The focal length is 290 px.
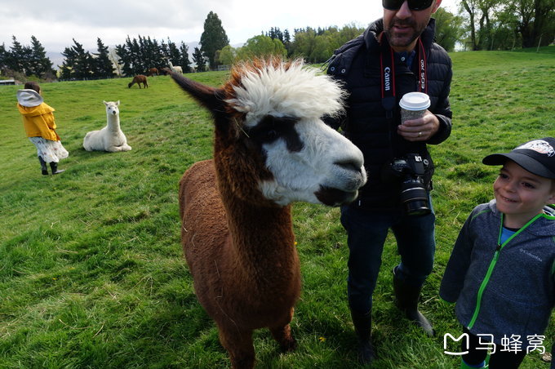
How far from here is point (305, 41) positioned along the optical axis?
2034 inches

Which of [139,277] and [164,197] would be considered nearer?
[139,277]

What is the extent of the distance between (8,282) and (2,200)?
4137 mm

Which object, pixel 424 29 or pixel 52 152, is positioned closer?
pixel 424 29

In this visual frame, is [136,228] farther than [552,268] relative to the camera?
Yes

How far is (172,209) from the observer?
4.95 m

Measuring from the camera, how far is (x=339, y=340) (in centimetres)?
249

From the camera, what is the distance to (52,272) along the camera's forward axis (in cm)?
372

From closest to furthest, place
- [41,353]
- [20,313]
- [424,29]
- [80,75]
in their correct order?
[424,29], [41,353], [20,313], [80,75]

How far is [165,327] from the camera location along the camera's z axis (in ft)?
9.37

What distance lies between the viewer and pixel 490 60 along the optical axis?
88.3 ft

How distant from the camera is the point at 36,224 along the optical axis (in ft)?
16.4

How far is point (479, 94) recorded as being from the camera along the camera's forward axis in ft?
35.7

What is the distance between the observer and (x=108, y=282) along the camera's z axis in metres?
3.51

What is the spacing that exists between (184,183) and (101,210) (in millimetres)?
2876

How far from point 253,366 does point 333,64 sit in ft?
7.21

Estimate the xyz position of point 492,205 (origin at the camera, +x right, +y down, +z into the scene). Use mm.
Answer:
(1291, 125, 1715)

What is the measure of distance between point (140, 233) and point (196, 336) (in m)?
2.25

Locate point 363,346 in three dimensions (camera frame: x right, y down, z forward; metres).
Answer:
(0.71, 1.33, 2.35)

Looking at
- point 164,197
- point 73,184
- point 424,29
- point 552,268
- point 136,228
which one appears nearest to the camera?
point 552,268

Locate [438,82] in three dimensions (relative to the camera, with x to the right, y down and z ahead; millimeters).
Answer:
(1029, -649, 1824)

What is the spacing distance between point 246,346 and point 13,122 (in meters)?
23.2

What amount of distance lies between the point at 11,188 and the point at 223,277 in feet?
27.3
